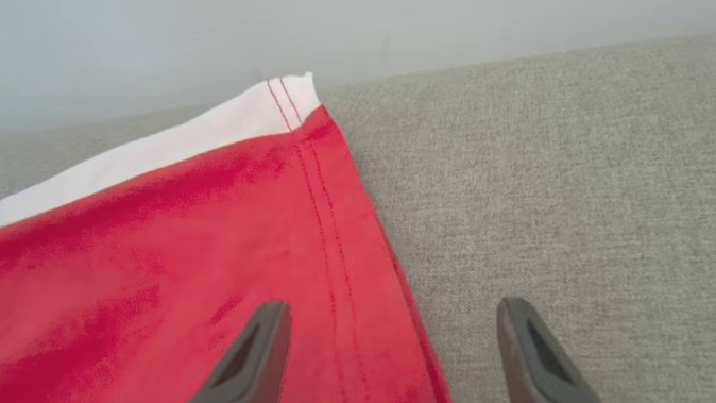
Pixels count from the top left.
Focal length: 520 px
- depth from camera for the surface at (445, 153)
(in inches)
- Roughly 6.7 inches.
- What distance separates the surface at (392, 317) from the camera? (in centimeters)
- The depth is 13.4 centimeters.
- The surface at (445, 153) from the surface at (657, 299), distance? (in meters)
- They're about 0.082 meters apart.
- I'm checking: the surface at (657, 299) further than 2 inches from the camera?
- yes
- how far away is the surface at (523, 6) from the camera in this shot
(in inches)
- Estimated at 13.8 inches.
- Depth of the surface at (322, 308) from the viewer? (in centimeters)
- 14.5 centimeters from the camera.
